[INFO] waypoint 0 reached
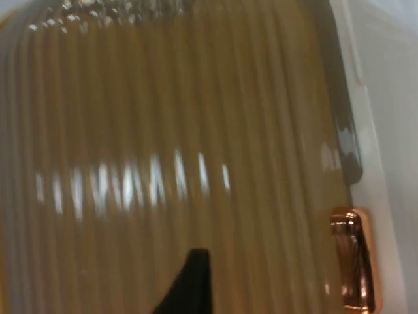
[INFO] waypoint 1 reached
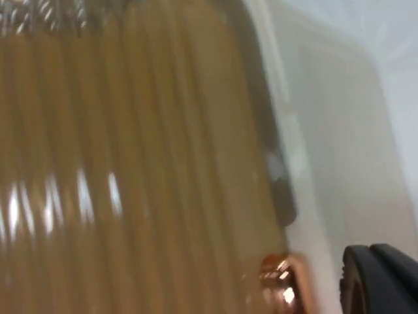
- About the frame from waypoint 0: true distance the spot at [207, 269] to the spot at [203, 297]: 13 millimetres
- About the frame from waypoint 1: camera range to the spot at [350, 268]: 113 millimetres
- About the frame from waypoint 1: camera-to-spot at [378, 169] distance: 243 millimetres
